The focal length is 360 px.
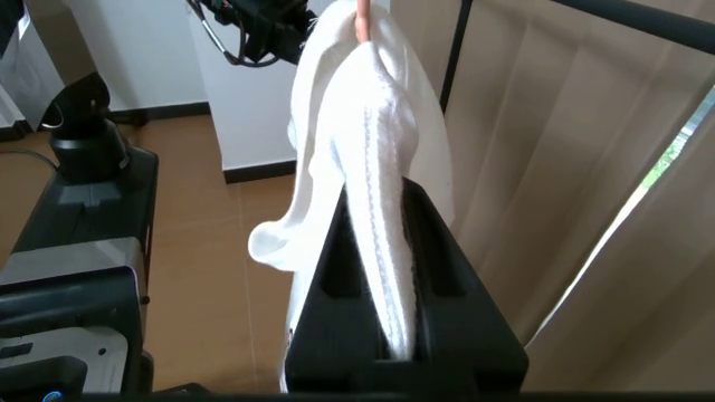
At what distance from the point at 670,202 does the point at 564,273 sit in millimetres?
308

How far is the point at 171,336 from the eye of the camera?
1319 millimetres

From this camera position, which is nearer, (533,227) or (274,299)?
(533,227)

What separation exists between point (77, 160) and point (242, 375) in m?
1.010

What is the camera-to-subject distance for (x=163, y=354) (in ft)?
4.184

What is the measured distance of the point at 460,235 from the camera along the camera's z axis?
1.308 metres

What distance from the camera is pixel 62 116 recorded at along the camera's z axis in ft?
1.526

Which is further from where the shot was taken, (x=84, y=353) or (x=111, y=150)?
(x=111, y=150)

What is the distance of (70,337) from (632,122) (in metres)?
0.901

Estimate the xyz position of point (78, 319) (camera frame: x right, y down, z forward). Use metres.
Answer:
(-0.323, 0.141, 0.415)

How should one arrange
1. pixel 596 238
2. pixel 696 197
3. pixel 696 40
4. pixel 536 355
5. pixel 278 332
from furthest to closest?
pixel 278 332, pixel 536 355, pixel 596 238, pixel 696 197, pixel 696 40

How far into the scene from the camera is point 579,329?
850 mm

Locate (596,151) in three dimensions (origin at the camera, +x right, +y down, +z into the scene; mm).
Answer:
(492, -99, 733)

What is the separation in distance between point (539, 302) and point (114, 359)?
0.961 meters

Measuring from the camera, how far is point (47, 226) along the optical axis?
1.567 feet

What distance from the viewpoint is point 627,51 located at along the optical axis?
2.068 ft

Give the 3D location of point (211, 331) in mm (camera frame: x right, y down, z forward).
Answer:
(-547, 500, 1361)

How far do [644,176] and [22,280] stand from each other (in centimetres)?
94.5

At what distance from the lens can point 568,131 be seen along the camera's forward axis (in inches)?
30.95

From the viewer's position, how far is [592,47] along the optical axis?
694 millimetres

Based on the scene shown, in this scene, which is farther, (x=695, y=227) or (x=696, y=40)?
(x=695, y=227)

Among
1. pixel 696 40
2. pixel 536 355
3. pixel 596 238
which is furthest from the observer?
pixel 536 355

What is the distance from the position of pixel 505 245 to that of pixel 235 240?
1168 mm
